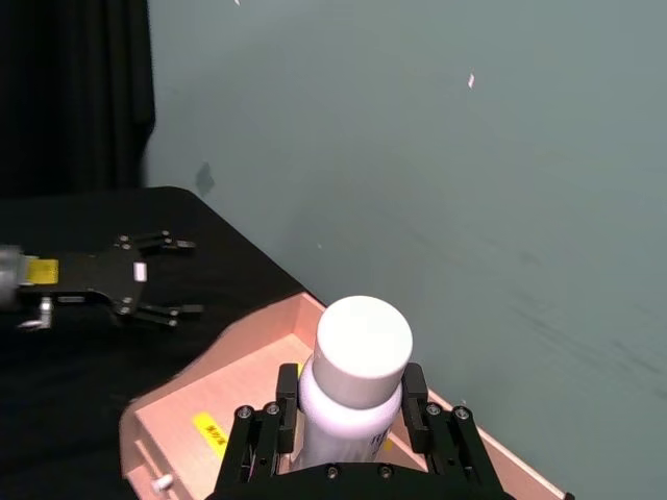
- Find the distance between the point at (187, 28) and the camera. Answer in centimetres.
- 76.6 cm
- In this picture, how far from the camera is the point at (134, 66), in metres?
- 0.861 m
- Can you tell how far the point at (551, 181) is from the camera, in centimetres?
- 39.3 cm
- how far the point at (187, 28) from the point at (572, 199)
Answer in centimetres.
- 72.9 cm
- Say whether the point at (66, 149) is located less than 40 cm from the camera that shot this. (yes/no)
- no
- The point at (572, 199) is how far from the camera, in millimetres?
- 383 mm
